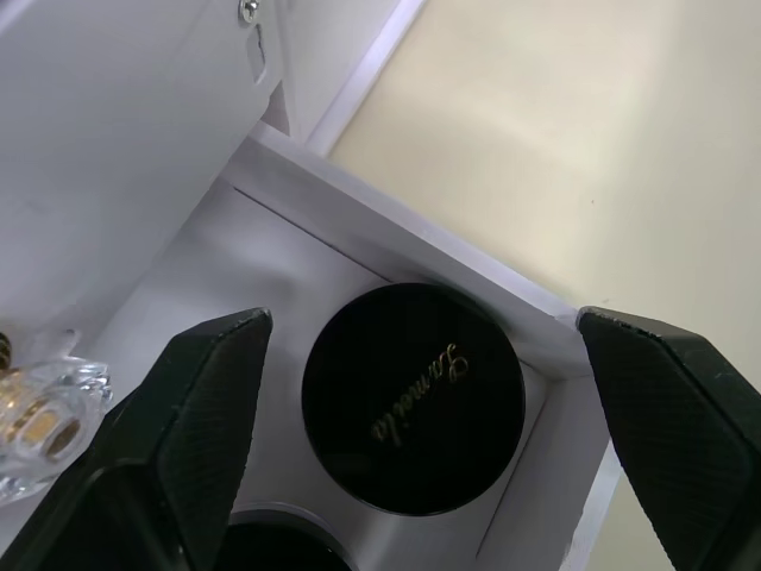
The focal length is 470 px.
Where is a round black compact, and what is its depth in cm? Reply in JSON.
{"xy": [413, 401], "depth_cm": 10.6}
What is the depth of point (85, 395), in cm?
7.3
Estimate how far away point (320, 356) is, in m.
0.107
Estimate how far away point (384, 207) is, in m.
0.106
